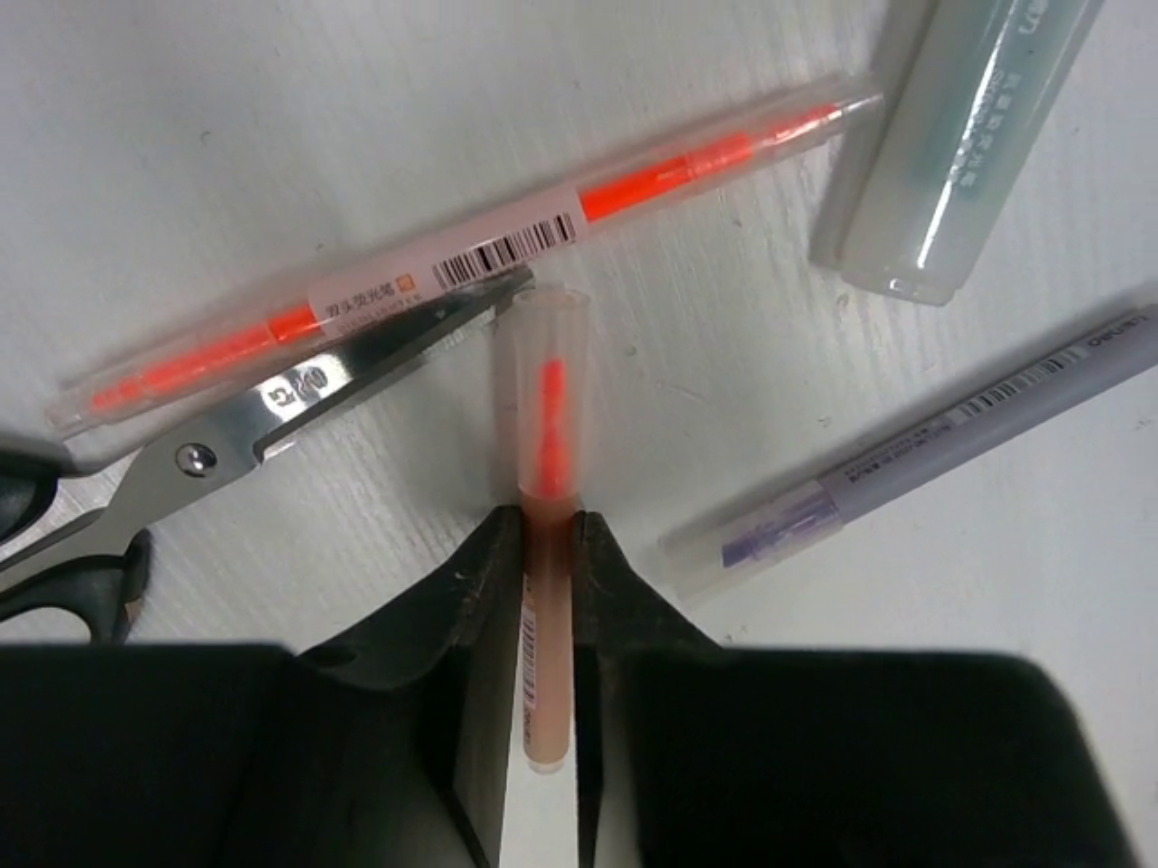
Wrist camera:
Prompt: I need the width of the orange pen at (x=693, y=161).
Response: 1.0 centimeters

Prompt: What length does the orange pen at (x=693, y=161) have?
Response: About 15.9 centimeters.

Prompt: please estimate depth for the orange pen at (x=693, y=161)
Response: Approximately 11.9 centimeters.

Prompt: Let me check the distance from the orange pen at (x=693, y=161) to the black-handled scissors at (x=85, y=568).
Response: I get 13.7 centimeters.

